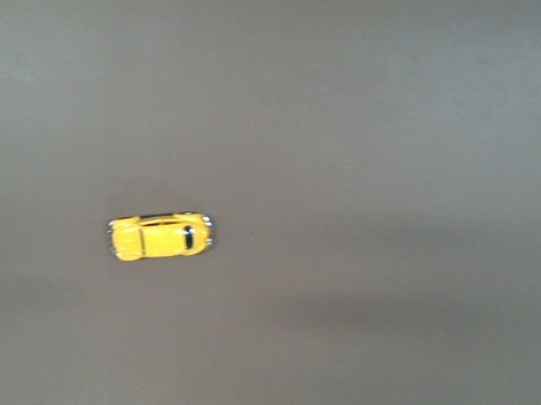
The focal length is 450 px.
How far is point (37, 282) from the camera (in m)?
0.52
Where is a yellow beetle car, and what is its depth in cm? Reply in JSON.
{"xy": [156, 235], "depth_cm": 46.8}
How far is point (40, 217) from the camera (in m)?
0.50
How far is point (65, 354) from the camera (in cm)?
54.5
